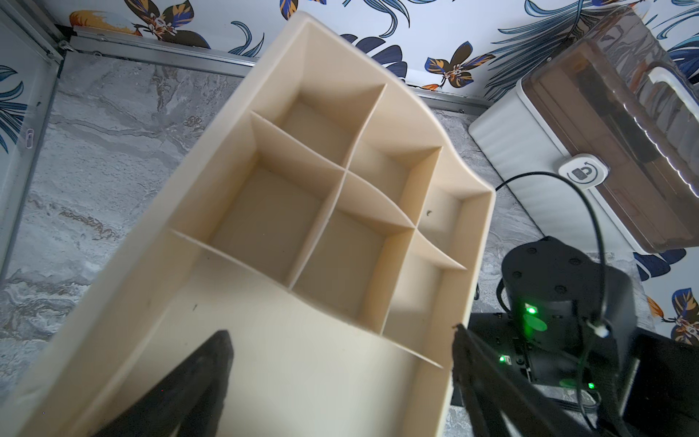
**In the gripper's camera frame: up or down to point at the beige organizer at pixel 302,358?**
down

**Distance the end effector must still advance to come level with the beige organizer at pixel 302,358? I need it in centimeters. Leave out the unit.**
2.3

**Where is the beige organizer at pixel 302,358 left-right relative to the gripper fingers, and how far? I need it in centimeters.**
left 2.3

